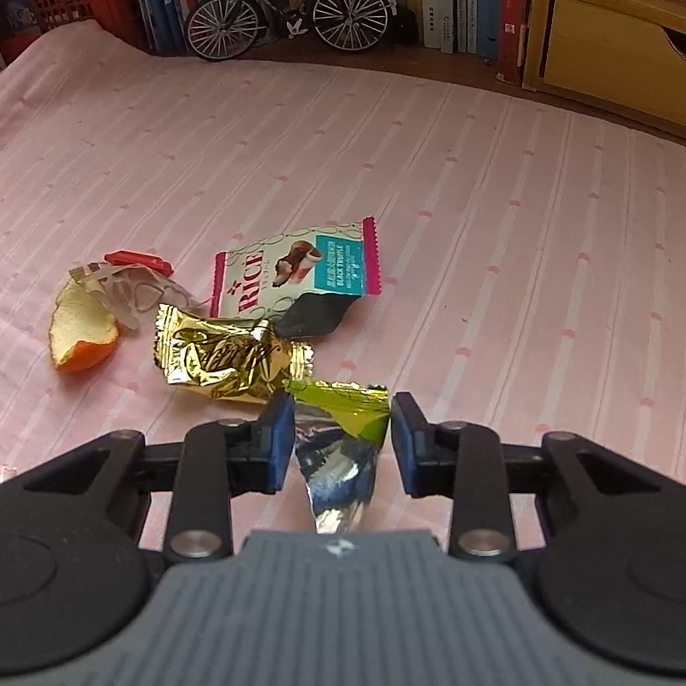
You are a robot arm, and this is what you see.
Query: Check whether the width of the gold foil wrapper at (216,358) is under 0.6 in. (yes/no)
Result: no
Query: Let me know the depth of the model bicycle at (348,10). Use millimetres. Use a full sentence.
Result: Measured from the camera, the model bicycle at (348,10) is 359 mm away.
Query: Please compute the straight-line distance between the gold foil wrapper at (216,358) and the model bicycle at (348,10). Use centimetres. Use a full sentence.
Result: The straight-line distance between the gold foil wrapper at (216,358) and the model bicycle at (348,10) is 30.4 cm.
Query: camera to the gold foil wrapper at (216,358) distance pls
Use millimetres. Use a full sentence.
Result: The range from the camera to the gold foil wrapper at (216,358) is 197 mm.
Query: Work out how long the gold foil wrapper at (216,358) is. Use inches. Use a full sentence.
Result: Tip to tip, the gold foil wrapper at (216,358) measures about 2.7 in.
